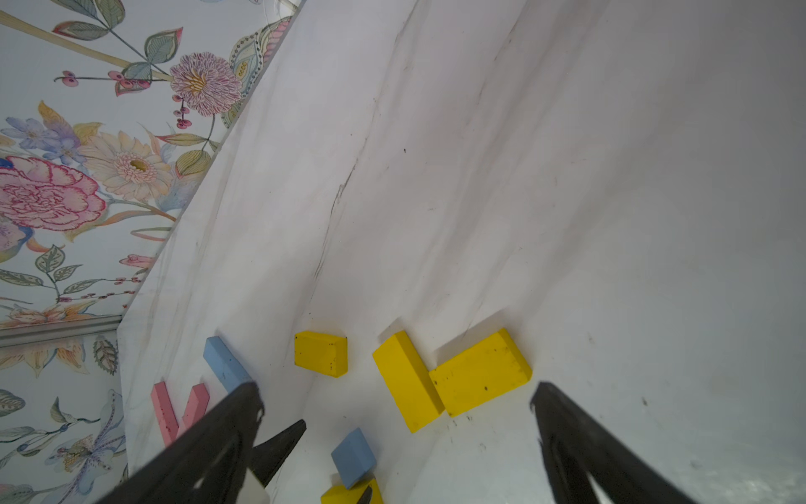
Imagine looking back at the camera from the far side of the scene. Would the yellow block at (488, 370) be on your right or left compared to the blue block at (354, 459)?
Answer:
Left.
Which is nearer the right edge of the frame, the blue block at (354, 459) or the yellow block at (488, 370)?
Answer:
The yellow block.
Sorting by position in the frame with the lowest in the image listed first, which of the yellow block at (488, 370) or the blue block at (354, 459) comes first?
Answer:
The blue block.
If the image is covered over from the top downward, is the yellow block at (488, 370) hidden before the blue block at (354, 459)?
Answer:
Yes.
